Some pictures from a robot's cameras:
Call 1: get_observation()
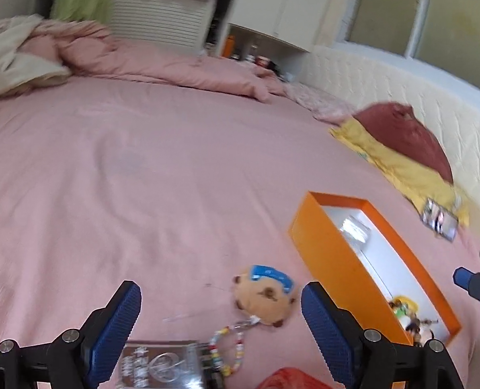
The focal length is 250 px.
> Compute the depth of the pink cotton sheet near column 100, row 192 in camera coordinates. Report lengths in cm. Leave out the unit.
26
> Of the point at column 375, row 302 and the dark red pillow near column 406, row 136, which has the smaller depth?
point at column 375, row 302
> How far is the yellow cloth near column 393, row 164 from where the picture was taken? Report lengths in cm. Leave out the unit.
73
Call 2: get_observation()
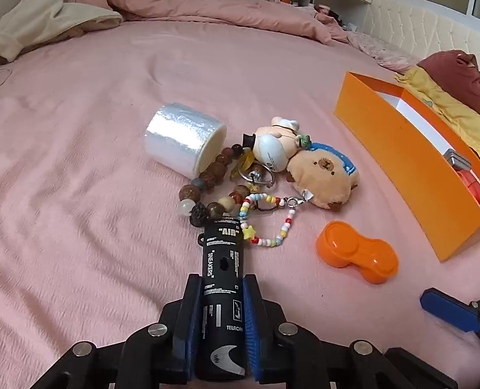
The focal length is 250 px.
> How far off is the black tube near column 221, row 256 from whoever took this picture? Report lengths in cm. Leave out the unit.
12
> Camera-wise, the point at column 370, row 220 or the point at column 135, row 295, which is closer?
point at column 135, row 295
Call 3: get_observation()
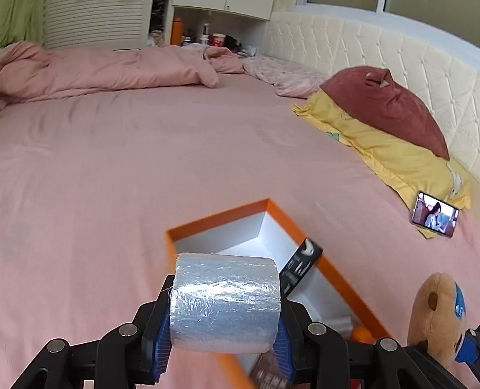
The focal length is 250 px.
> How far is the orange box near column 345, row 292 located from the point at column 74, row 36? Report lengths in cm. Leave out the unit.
161
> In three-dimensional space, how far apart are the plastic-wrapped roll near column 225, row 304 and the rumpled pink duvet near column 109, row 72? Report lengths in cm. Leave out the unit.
93
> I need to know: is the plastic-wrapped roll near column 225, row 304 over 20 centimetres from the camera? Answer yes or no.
no
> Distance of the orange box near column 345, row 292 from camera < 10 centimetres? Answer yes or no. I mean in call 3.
no
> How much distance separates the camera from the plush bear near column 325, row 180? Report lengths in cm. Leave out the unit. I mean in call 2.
16
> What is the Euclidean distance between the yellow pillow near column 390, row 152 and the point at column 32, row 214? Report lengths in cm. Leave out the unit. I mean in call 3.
77
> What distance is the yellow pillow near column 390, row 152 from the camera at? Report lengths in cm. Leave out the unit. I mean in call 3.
56
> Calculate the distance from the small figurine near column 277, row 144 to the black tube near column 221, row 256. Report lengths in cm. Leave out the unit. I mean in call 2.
9
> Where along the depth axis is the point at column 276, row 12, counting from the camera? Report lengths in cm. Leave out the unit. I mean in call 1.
136
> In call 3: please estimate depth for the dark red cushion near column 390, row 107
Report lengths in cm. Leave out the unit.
52
